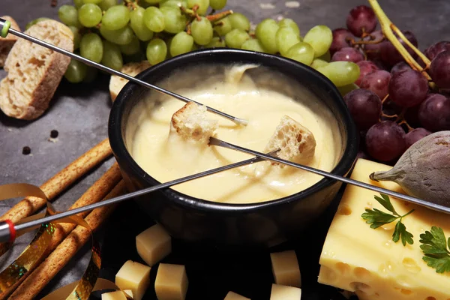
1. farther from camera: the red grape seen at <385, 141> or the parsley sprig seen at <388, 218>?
the red grape
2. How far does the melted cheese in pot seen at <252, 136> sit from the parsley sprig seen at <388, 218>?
92 mm
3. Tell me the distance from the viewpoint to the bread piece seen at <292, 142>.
412 mm
